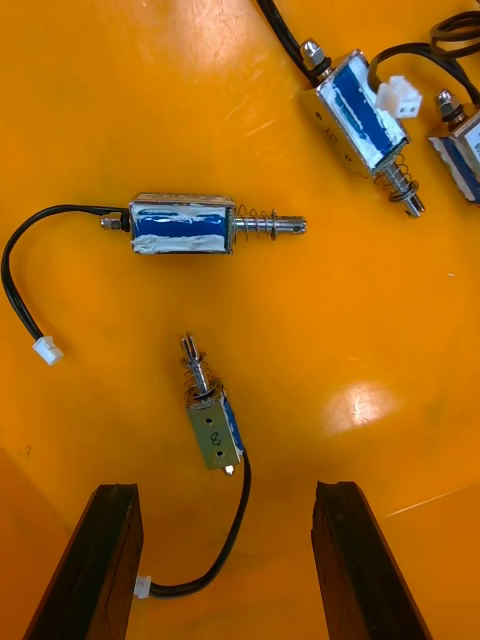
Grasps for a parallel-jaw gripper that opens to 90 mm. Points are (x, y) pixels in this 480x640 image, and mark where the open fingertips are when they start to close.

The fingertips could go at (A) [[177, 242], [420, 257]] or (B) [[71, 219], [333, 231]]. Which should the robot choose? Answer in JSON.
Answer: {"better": "B", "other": "finger_hits_object"}

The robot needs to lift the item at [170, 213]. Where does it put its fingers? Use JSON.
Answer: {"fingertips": [[206, 156], [207, 278]]}

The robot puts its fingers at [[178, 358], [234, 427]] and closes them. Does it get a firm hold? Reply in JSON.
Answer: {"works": false, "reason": "too_narrow"}

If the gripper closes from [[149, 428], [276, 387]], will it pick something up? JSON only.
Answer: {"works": true}

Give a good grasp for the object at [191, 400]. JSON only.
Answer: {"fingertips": [[159, 407], [256, 381]]}

